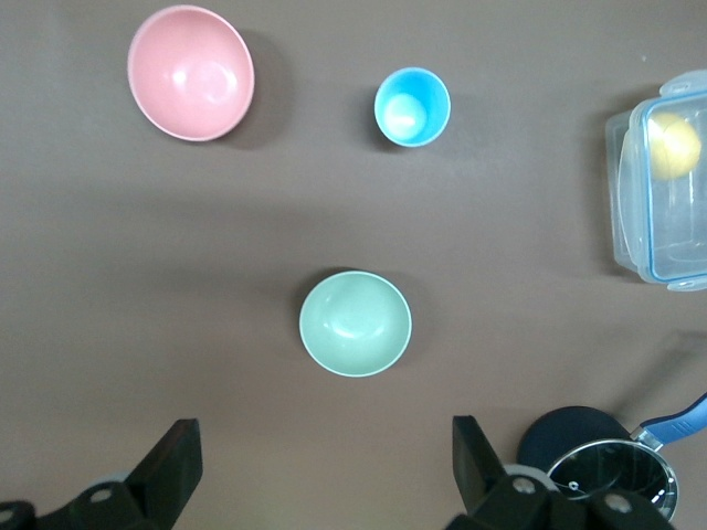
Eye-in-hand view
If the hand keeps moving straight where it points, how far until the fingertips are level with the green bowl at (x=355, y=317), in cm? 39.4 centimeters.
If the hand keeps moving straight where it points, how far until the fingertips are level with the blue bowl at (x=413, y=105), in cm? 36.5 centimeters.
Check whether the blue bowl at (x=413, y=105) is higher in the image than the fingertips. Yes.
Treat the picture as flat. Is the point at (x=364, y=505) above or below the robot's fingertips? Below.
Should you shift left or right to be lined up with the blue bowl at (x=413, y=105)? Right.
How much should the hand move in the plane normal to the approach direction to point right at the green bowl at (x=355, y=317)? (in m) 0.013 meters right, then 0.053 meters down.
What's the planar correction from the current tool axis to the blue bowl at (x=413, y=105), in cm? 8.2 centimeters right, then 20.9 centimeters up.
